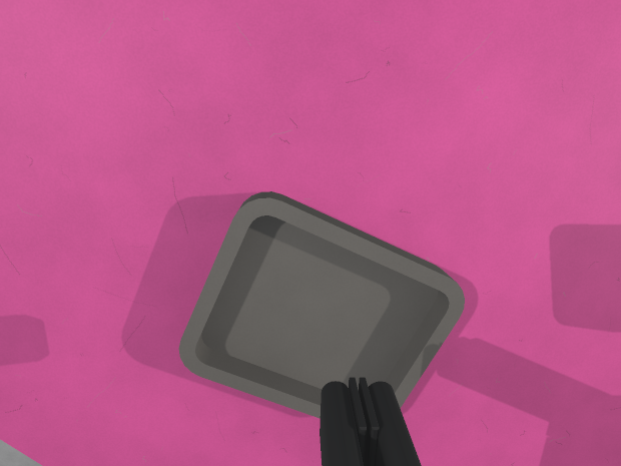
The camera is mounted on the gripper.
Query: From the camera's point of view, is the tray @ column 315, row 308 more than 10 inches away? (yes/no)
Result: No.
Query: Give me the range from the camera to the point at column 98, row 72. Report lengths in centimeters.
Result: The depth is 11.8 centimeters.
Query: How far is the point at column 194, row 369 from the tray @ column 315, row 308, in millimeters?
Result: Roughly 54 millimeters.
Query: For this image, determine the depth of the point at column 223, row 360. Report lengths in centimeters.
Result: It's roughly 14.4 centimeters from the lens.
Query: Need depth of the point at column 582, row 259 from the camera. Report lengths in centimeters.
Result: Looks like 15.0 centimeters.
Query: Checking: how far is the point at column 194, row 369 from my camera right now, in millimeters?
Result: 138 millimeters or so.
